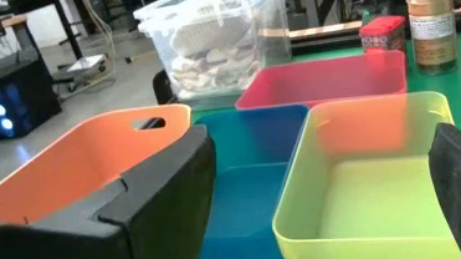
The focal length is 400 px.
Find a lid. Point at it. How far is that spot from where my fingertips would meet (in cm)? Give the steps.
Where the fingertips would meet: pixel (321, 148), depth ≈ 11.0 cm
Lid: pixel (384, 24), depth ≈ 60.1 cm
Forward = object depth - fingertip depth = 60.1 - 11.0 = 49.1 cm
Right of the fingertips ≈ 13.9 cm
Down from the fingertips ≈ -9.9 cm
Total distance = sqrt(forward^2 + right^2 + down^2) = sqrt(49.1^2 + 13.9^2 + (-9.9)^2) = 52.0 cm
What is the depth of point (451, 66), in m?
0.621
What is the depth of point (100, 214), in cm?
6.1
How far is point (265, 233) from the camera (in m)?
0.270
